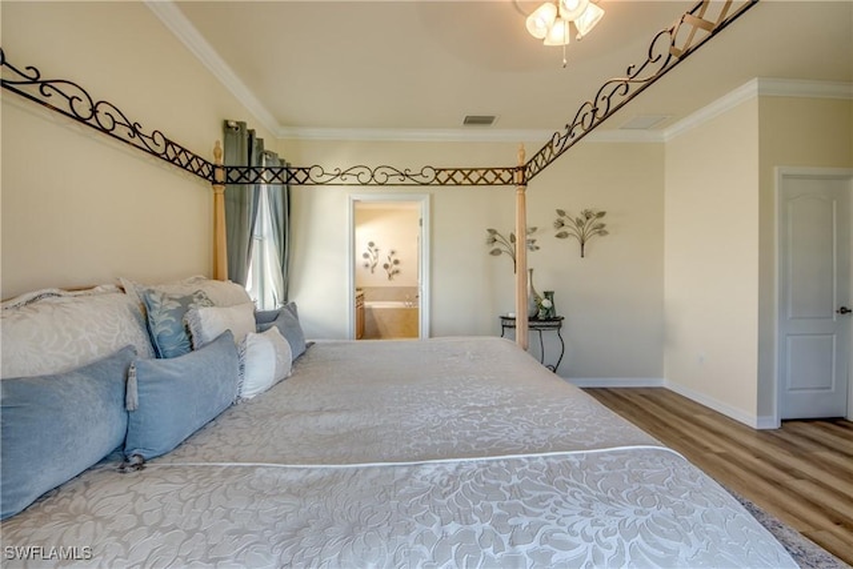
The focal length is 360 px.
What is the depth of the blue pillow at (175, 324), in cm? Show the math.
Edges: (142, 303), (213, 303)
Actual size ≈ 25.6 cm
Apparent size = 213 - 142 = 71 px
Distance from the camera = focal length * actual size / apparent size = 360 * 25.6 / 71 = 129.8 cm
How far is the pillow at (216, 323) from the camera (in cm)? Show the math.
Edges: (189, 330), (255, 321)
Actual size ≈ 26.5 cm
Apparent size = sqrt((255 - 189)^2 + (330 - 321)^2) = 67 px
Distance from the camera = focal length * actual size / apparent size = 360 * 26.5 / 67 = 142.4 cm
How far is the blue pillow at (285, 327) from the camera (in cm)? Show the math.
Edges: (279, 307), (294, 361)
Actual size ≈ 31.2 cm
Apparent size = sqrt((294 - 279)^2 + (361 - 307)^2) = 56 px
Distance from the camera = focal length * actual size / apparent size = 360 * 31.2 / 56 = 200.6 cm
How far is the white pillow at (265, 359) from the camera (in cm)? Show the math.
Edges: (275, 326), (242, 399)
Actual size ≈ 31.9 cm
Apparent size = sqrt((275 - 242)^2 + (399 - 326)^2) = 80 px
Distance from the camera = focal length * actual size / apparent size = 360 * 31.9 / 80 = 143.6 cm
